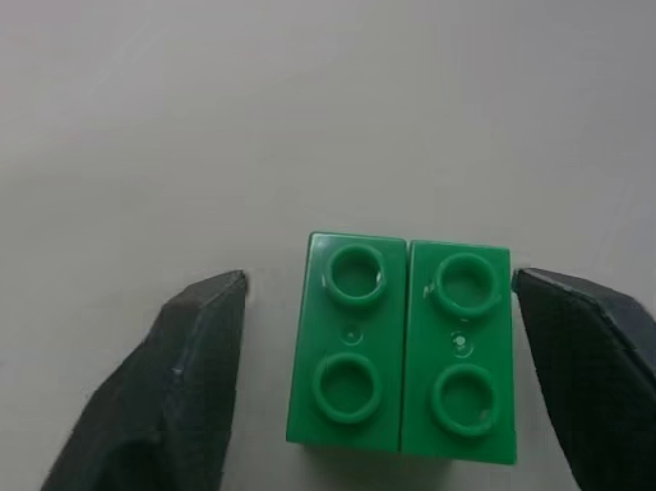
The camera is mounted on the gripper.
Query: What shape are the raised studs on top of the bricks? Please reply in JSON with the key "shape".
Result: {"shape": "round"}
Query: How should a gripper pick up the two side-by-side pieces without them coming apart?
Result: Squeeze them gently from the left and right sides so they stay pressed together as they are lifted.
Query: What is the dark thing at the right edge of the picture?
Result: It looks like one of the gripper's black fingers.
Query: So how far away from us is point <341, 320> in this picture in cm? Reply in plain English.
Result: It's roughly 8.6 cm from the lens.
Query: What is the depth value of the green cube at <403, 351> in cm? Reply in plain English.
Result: Close to 8.4 cm.
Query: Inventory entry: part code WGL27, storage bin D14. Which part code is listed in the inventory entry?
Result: WGL27
